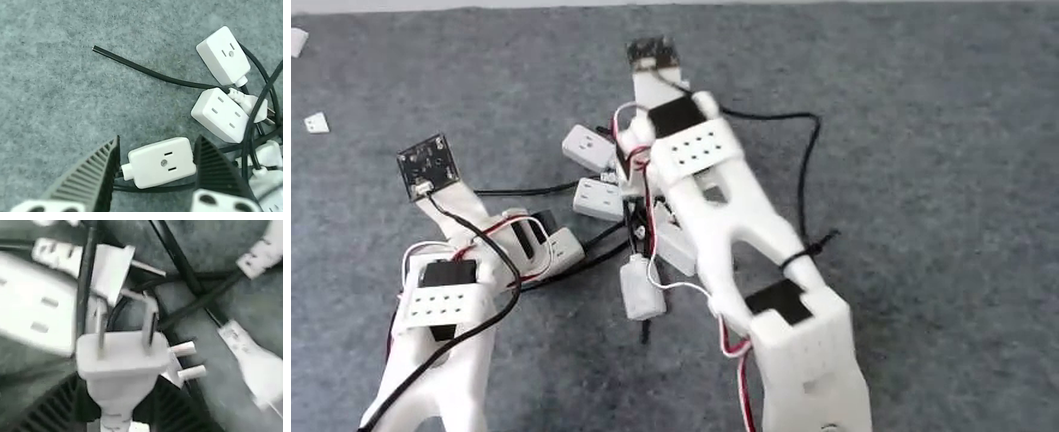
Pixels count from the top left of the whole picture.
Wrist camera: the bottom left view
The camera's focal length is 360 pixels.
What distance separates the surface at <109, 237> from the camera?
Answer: 17.5 centimetres.
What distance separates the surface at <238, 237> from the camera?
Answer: 17.1 centimetres.
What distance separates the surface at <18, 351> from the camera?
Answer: 19.6 centimetres.
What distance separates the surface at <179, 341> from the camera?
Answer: 18.5 centimetres.
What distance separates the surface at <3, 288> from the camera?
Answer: 17.5 centimetres.
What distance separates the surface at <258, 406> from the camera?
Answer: 19.1 centimetres.
